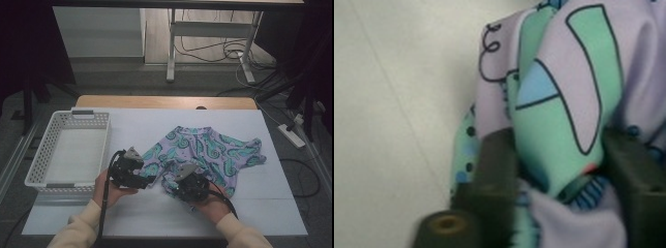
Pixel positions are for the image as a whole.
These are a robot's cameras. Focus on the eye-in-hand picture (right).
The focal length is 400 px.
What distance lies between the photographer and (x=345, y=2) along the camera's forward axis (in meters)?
0.14

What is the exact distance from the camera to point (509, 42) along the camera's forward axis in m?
0.09

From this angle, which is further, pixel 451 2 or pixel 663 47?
pixel 451 2

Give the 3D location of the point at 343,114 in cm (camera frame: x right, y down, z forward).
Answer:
(-4.7, -0.3, 12.2)

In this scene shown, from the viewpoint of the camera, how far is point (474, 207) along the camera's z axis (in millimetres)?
68

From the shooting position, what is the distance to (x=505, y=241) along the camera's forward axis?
6.8 centimetres

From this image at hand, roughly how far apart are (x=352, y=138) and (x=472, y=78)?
0.134ft

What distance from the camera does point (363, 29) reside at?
0.434 ft

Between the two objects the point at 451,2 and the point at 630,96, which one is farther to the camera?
the point at 451,2

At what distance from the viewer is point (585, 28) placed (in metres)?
0.08

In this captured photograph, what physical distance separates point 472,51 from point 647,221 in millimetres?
84

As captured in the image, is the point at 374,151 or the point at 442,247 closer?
the point at 442,247

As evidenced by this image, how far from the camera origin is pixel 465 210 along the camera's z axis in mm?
68

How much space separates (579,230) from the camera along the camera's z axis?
6.8 cm

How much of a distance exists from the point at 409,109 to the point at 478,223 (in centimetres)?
6.7

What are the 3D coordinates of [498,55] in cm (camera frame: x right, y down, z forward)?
(0.0, -1.6, 9.3)

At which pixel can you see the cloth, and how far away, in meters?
(590, 76), 0.078 meters

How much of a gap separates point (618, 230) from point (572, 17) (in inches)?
1.67
